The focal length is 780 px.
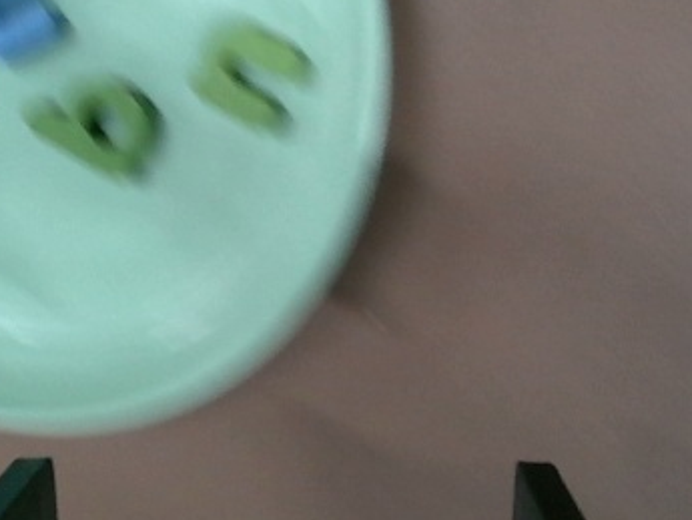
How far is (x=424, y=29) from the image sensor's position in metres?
0.19

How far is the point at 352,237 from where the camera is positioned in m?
0.21

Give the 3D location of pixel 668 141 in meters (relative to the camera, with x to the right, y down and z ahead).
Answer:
(0.079, -0.029, 0.191)

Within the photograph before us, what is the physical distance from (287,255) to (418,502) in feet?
0.28

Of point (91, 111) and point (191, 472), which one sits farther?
point (191, 472)

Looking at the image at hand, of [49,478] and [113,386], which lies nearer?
[49,478]

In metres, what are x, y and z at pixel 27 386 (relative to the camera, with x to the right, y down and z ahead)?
(-0.090, 0.036, 0.221)

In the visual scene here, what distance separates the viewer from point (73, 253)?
0.22m

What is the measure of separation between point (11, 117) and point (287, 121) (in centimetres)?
8.0

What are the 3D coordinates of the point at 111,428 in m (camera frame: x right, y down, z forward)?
(-0.072, 0.052, 0.242)

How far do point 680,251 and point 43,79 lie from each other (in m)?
0.17

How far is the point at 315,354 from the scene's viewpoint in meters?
0.22

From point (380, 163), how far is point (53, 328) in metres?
0.11

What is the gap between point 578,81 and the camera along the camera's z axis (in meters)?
0.19

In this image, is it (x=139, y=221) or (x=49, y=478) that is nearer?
(x=49, y=478)

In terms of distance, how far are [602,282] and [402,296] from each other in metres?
0.05

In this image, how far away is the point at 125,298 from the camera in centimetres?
22.2

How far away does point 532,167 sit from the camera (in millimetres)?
198

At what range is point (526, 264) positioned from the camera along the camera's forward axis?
205 millimetres

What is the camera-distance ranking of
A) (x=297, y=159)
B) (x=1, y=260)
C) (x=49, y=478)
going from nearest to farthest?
(x=49, y=478), (x=297, y=159), (x=1, y=260)

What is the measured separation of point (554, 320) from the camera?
8.21 inches

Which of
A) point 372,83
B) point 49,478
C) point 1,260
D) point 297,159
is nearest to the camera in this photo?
point 49,478
